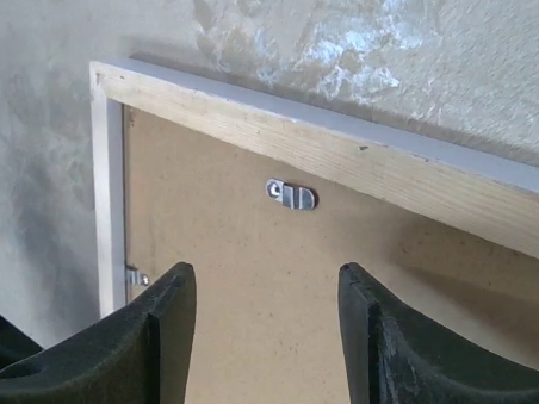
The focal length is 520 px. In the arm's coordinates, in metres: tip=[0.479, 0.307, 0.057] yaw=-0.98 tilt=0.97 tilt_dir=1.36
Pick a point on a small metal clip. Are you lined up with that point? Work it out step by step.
Small metal clip: at (292, 194)
Where the gripper would land if lowered straight down: (339, 247)
Offset right in the picture ~ -0.017 m
Offset up in the picture ~ 0.016 m
Picture right, in the arm's axes = (cos(yaw), sin(yaw)) = (cos(-0.98), sin(-0.98)) = (0.557, -0.830)
Picture up, in the arm's axes = (-sin(yaw), cos(yaw)) = (0.830, 0.557)
Move = offset right * picture right + offset up * picture up = -0.017 * (0.557, -0.830) + 0.016 * (0.830, 0.557) = (0.004, 0.023) m
Goal = tip + move = (0.479, 0.307) + (0.004, 0.023) = (0.483, 0.330) m
Length of the move = sqrt(0.004**2 + 0.023**2) = 0.023 m
Lined up (within 0.02 m)? 0.023 >= 0.02, so no
